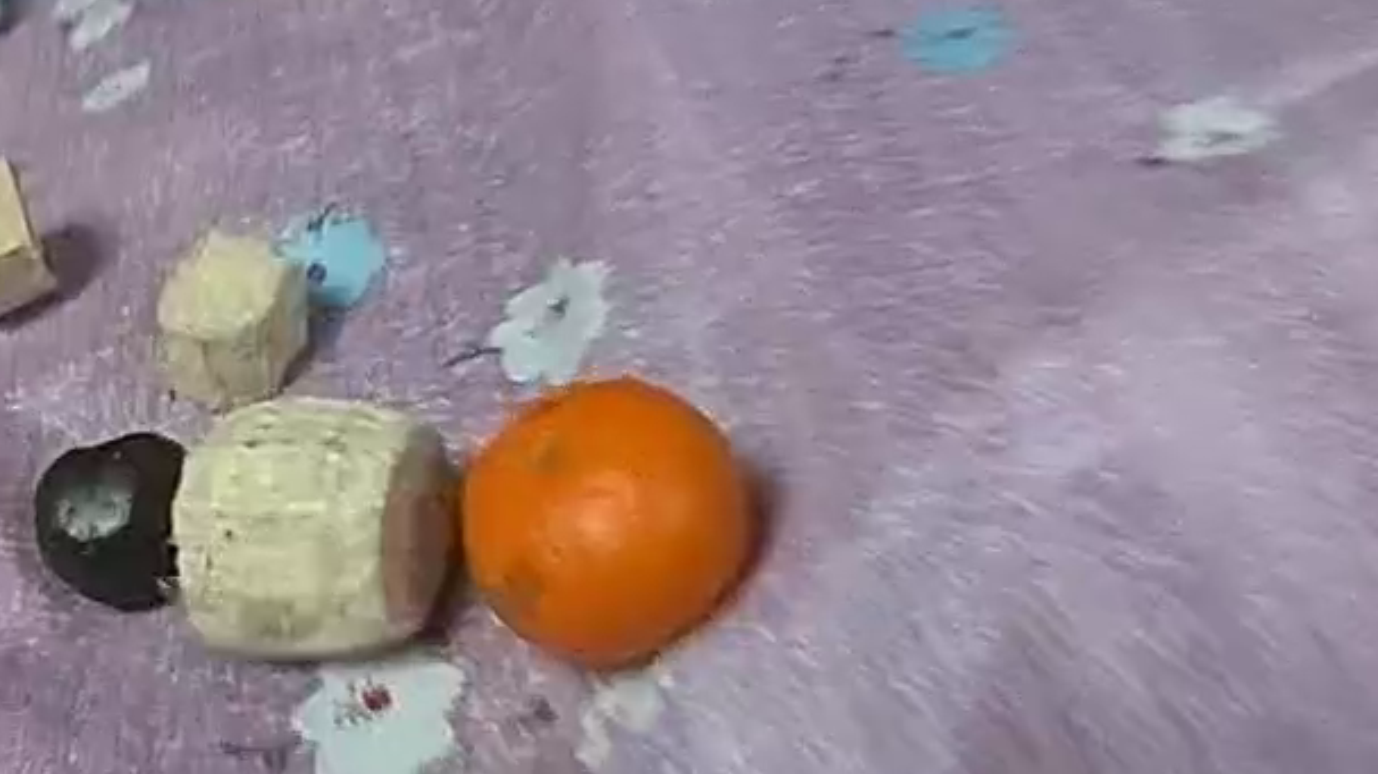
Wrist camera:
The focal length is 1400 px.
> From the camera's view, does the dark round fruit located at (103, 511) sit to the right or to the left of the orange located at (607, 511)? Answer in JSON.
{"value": "left"}
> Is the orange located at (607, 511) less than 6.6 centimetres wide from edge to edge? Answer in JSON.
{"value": true}
